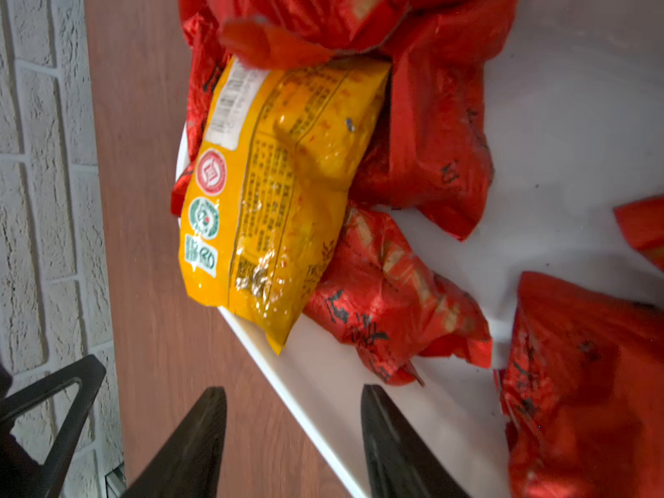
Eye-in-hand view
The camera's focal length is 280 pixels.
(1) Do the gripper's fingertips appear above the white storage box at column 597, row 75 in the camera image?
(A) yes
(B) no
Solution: B
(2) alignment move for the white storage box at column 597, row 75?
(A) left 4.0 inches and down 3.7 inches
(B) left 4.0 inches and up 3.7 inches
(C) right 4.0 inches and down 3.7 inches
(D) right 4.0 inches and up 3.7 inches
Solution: D
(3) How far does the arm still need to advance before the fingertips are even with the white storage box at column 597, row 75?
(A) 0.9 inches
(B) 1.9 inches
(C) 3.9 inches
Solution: B
